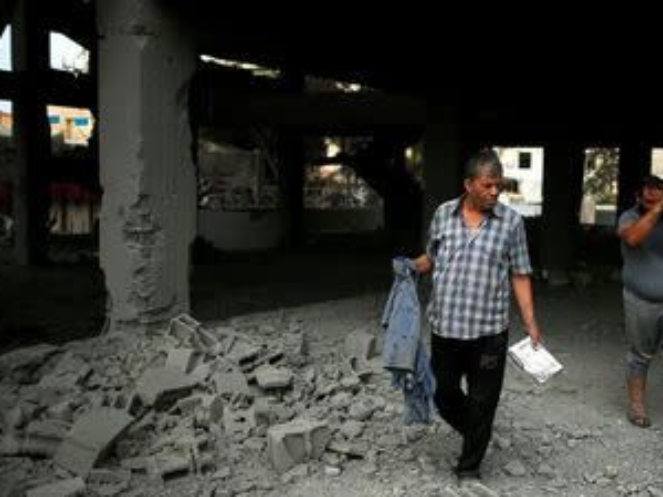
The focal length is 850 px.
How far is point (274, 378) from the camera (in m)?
6.01
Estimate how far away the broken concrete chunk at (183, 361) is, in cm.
611.7
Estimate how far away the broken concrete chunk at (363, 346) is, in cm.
716.8
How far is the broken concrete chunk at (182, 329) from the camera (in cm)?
684.4
